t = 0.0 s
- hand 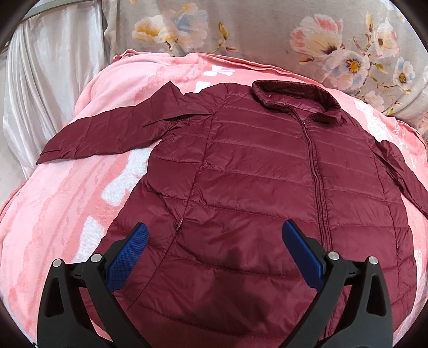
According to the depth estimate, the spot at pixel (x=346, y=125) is 11.8 inches from the camera.
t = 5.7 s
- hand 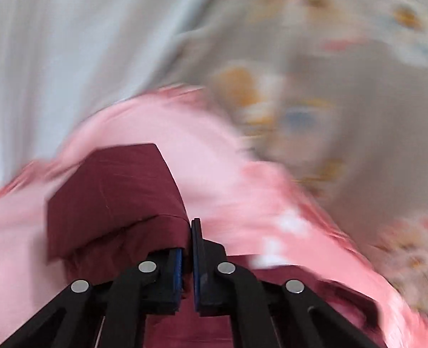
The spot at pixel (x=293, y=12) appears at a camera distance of 12.7 inches.
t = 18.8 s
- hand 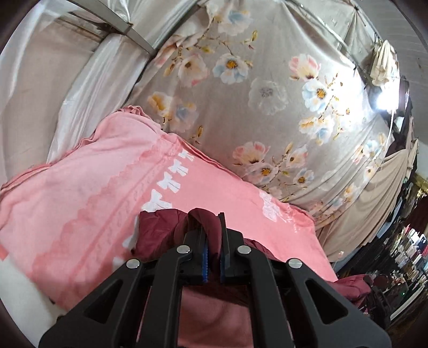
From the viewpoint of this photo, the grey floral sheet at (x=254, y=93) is 28.9 inches away.
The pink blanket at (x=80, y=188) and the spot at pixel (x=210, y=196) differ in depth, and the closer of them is the pink blanket at (x=80, y=188).
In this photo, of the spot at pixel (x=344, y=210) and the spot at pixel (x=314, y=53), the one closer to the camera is the spot at pixel (x=314, y=53).
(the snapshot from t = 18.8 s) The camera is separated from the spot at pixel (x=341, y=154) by 36.7 inches.
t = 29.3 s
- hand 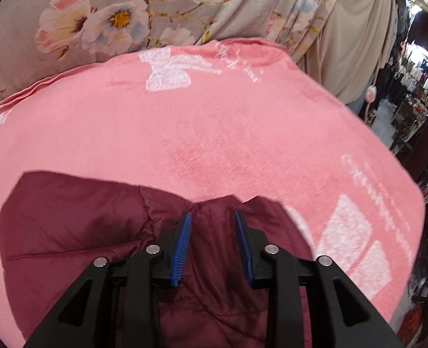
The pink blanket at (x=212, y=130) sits 11.3 inches from the camera.
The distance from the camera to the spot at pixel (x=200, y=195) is 8.4 inches.
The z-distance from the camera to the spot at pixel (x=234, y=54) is 21.7 inches.
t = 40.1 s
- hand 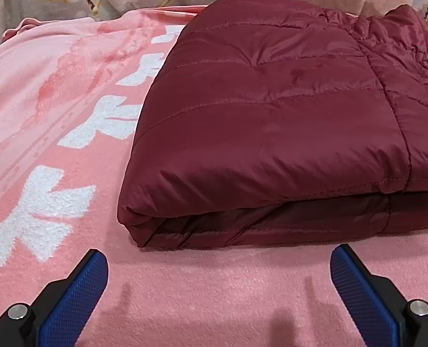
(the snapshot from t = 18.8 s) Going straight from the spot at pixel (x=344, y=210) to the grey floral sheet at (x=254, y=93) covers 43.6 inches.
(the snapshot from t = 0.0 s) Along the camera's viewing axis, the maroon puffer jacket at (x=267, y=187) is 7.8 inches out.
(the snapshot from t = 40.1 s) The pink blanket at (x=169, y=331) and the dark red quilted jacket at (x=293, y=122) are 4.8 inches apart.
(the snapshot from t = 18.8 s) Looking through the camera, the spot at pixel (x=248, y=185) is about 40.0 inches away.
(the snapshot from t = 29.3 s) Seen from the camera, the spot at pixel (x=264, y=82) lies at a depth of 17.3 inches.
